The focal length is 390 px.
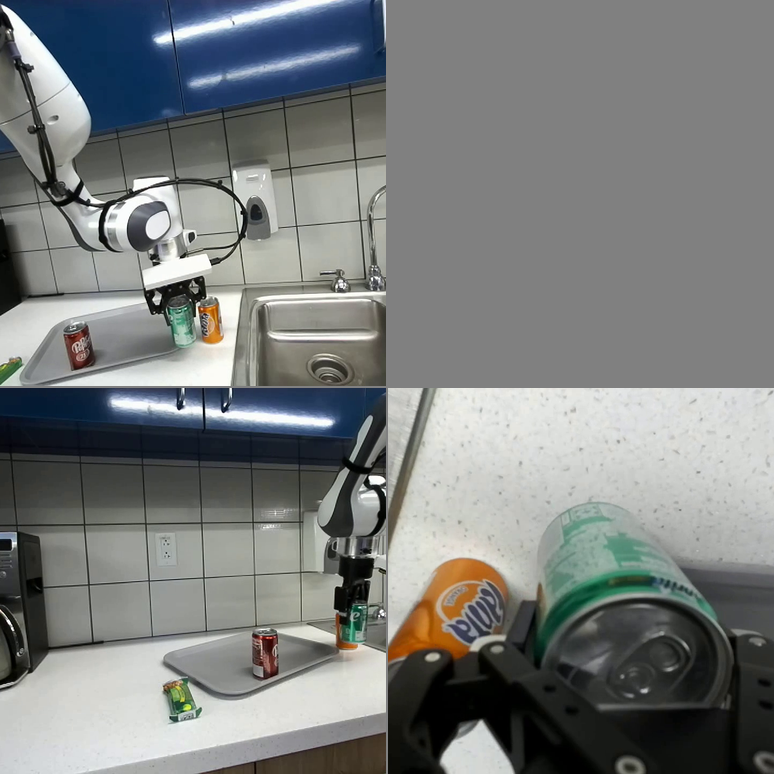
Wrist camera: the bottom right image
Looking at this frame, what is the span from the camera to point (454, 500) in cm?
23.7

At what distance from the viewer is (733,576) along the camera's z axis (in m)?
0.265

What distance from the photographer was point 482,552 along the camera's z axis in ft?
0.834

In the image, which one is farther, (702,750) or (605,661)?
(605,661)

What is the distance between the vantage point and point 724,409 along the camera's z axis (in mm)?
224

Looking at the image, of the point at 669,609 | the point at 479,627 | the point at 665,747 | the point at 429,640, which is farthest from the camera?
the point at 479,627

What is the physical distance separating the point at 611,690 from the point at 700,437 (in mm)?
163

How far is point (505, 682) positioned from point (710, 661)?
6.7 cm

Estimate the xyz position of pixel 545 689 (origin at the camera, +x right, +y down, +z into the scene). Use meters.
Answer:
(-0.009, 0.026, 0.095)

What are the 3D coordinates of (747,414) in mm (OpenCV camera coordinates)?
(90, -91, 226)

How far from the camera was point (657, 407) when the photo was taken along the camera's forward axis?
0.221 meters

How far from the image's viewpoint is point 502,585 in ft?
0.837

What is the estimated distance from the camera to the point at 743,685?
0.324ft

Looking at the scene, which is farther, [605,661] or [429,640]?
[429,640]

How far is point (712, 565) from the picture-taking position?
0.269 meters

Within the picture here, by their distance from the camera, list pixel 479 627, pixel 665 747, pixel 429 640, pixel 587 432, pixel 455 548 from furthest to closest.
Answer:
1. pixel 455 548
2. pixel 587 432
3. pixel 479 627
4. pixel 429 640
5. pixel 665 747

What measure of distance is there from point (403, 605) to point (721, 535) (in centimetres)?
22.0

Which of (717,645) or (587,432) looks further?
(587,432)

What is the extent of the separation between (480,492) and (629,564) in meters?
0.140

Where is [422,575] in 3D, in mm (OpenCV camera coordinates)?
(-110, -4, 259)

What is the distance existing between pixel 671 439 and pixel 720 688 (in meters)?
0.150

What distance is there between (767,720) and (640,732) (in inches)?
1.01

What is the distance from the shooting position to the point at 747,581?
265mm
